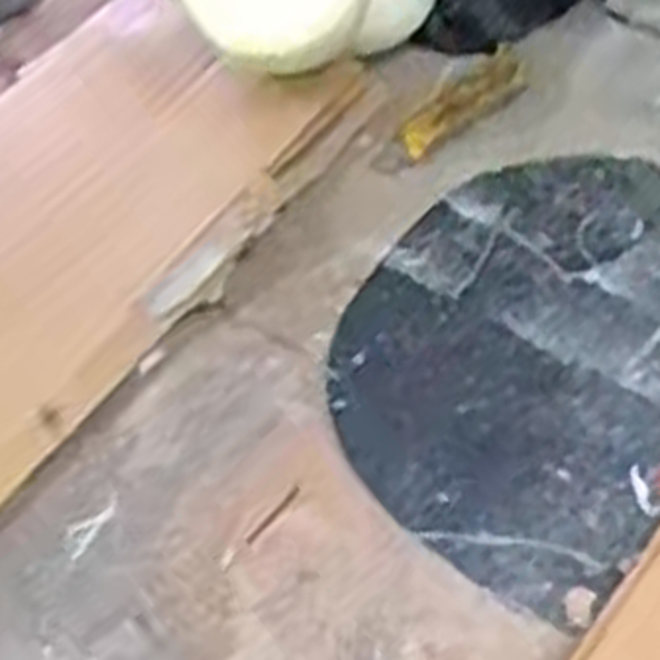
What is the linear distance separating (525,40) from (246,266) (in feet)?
1.013

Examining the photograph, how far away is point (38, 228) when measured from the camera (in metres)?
1.023

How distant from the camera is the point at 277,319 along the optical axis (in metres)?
0.984

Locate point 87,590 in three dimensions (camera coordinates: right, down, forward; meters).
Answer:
(-0.138, 0.149, 0.863)

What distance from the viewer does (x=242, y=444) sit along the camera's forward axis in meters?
0.930

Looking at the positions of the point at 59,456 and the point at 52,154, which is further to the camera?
the point at 52,154

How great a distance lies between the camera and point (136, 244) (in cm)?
101.0

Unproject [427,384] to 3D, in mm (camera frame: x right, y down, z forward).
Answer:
(61, 34, 928)

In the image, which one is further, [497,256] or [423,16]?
[423,16]

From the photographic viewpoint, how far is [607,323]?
0.962m

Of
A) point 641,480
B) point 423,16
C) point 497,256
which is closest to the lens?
point 641,480

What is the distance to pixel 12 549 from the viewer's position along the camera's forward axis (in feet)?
2.912

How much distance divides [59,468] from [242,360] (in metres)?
0.135

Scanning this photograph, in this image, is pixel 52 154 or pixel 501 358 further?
pixel 52 154

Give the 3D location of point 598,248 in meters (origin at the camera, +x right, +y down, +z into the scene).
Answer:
(0.181, -0.055, 1.002)

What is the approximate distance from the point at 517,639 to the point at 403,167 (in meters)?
0.382

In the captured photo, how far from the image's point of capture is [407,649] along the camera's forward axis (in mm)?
815

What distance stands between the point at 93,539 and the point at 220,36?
0.404 metres

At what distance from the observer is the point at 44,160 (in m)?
1.066

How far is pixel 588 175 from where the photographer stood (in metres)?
1.046

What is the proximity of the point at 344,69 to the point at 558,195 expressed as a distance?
18.8 cm

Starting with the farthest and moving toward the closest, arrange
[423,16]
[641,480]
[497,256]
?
1. [423,16]
2. [497,256]
3. [641,480]

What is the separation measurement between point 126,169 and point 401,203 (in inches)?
7.47
